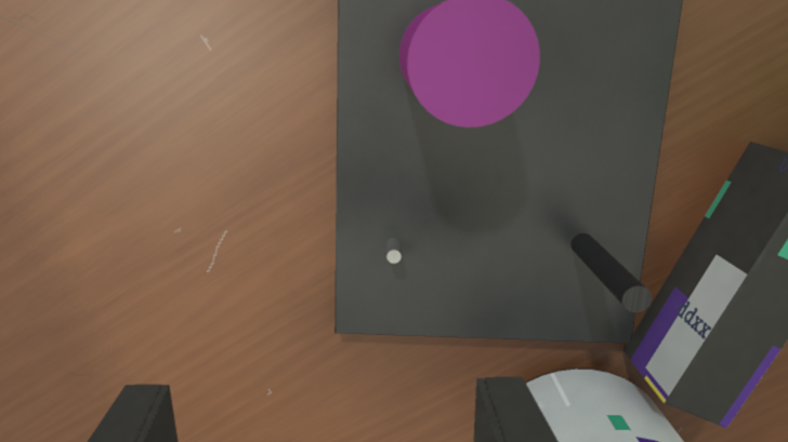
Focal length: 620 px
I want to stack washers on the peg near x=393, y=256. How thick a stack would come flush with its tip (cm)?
1.3
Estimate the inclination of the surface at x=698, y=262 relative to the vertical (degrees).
0
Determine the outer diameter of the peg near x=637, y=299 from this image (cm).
0.8
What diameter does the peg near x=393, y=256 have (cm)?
0.5
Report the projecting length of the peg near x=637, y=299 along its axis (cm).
4.9
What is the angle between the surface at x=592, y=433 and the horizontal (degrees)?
90
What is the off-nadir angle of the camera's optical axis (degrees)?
17
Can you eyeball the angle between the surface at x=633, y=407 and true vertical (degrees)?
0
